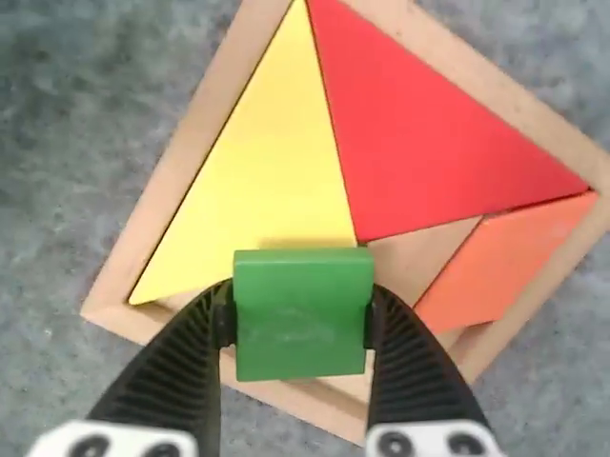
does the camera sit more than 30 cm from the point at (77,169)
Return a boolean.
false
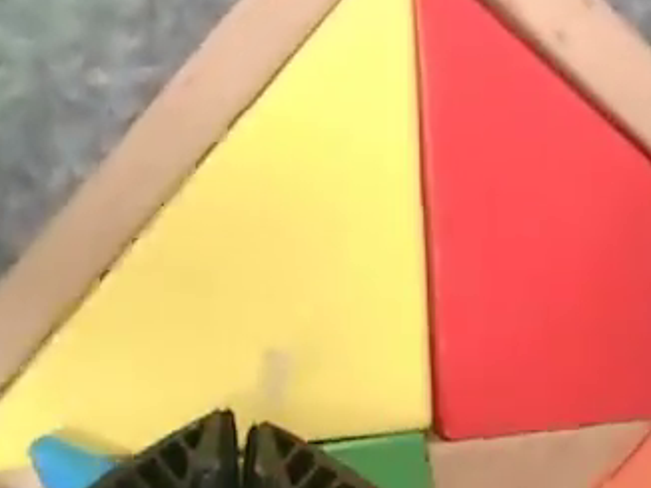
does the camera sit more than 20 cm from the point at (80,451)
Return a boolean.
false
